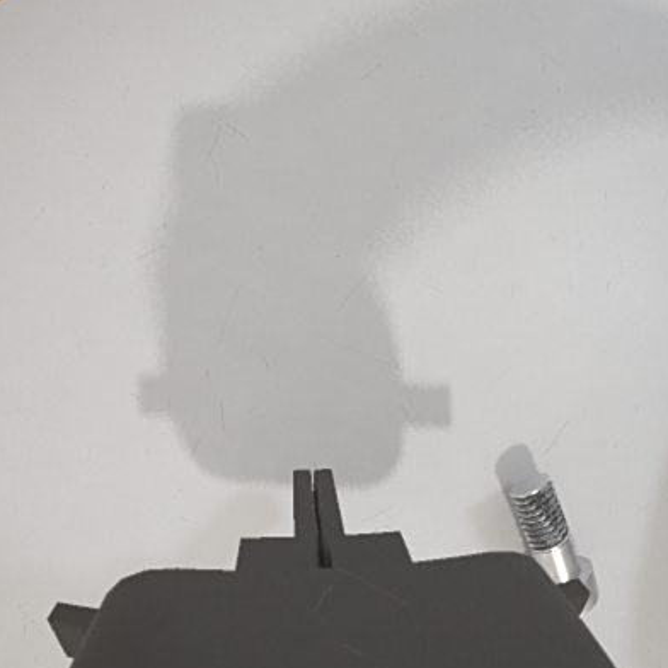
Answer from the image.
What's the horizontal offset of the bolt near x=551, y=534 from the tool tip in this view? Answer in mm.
right by 79 mm
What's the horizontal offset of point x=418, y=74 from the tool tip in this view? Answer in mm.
right by 53 mm
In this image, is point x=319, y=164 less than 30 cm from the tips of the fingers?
yes
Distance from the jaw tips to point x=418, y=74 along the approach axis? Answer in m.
0.070 m
